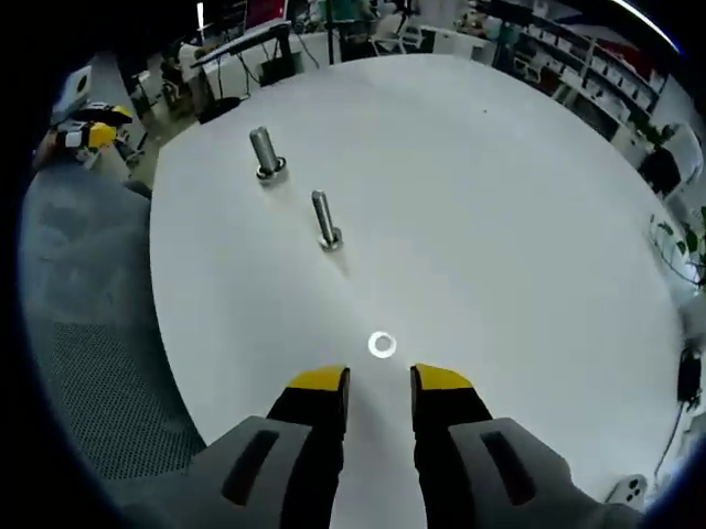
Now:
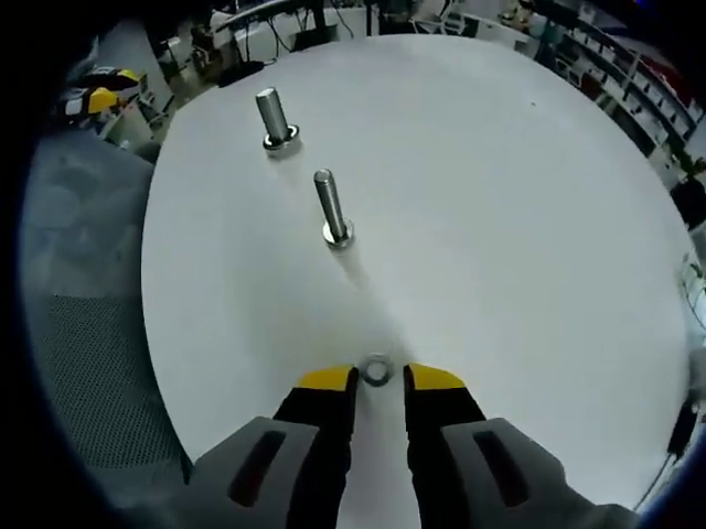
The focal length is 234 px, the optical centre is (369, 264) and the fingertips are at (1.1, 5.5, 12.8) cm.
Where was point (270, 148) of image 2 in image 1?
[263, 178]
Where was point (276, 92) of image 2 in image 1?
[266, 130]
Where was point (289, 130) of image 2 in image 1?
[278, 162]
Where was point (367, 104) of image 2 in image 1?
[340, 132]
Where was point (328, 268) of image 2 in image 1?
[324, 267]
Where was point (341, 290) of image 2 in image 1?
[337, 288]
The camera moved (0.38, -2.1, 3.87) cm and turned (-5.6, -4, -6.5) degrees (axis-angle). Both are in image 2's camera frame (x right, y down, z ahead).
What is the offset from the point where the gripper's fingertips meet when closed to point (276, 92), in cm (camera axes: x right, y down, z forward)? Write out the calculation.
Match in image 1: (266, 130)
Lens distortion: too large to triangulate
Depth ≈ 13.9 cm
Right of the camera ≈ -7.6 cm
Down from the camera ≈ -14.0 cm
From the fingertips = (right, down, depth) − fingertips = (-7.6, -14.0, 13.9) − (1.1, 5.5, 12.8) = (-8.7, -19.5, 1.1) cm
Is that point where the fingertips would close? no
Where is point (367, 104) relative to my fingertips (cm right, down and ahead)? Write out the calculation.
Match in image 1: (340, 132)
Lens distortion: too large to triangulate
Depth ≈ 22.5 cm
Right of the camera ≈ -0.2 cm
Down from the camera ≈ -18.7 cm
From the fingertips = (right, down, depth) − fingertips = (-0.2, -18.7, 22.5) − (1.1, 5.5, 12.8) = (-1.3, -24.2, 9.7) cm
Is that point where the fingertips would close? no
